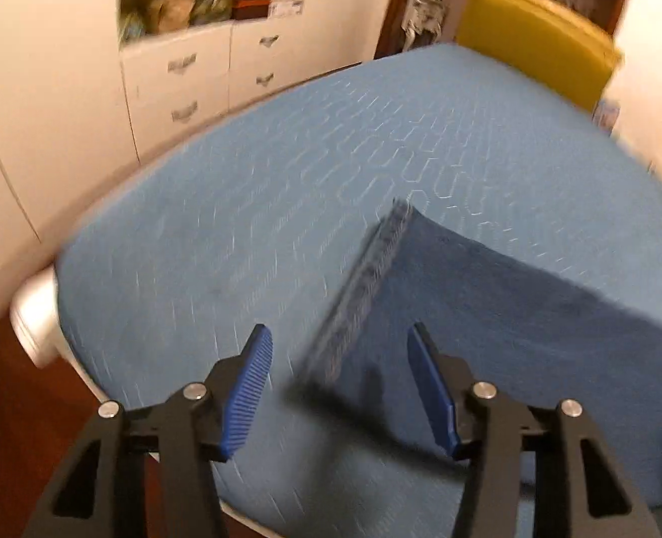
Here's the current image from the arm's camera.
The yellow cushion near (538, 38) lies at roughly 81.5cm from the camera.
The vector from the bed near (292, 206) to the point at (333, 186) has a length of 4.7cm.
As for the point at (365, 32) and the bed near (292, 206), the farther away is the point at (365, 32).
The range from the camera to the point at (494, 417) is 6.1cm.
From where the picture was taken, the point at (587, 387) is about 14.8cm away.
